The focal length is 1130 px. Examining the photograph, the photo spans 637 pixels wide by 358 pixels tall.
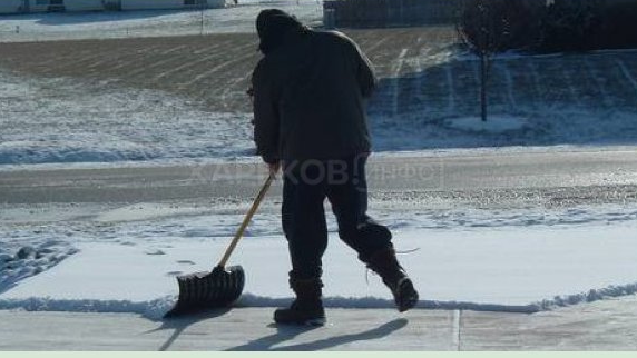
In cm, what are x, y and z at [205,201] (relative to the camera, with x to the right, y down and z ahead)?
(-126, 26, 1261)

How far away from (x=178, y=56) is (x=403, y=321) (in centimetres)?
2665

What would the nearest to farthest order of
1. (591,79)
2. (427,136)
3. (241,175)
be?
(241,175), (427,136), (591,79)

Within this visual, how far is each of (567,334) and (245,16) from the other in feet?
134

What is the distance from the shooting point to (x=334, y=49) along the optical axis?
20.7 ft

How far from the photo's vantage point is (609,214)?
974 cm

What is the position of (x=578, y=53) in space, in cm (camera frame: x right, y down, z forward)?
(632, -305, 2741)

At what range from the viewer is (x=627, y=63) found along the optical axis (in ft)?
84.6

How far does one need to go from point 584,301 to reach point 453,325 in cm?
88

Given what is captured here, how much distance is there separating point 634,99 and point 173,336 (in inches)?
696

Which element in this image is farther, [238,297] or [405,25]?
[405,25]

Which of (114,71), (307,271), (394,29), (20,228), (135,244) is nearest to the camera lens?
(307,271)

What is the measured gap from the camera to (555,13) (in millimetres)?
27109

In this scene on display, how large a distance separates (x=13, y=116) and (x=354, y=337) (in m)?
18.5

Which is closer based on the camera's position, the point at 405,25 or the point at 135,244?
the point at 135,244

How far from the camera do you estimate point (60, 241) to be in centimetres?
901

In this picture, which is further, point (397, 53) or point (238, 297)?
point (397, 53)

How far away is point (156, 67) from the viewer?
29.7 meters

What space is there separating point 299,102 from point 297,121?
0.10 meters

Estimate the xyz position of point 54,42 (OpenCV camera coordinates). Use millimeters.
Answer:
(-9441, -4870, 40185)

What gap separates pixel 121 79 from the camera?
27.7 metres

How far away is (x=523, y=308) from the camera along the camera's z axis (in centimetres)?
631

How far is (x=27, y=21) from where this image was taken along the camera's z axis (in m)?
49.9
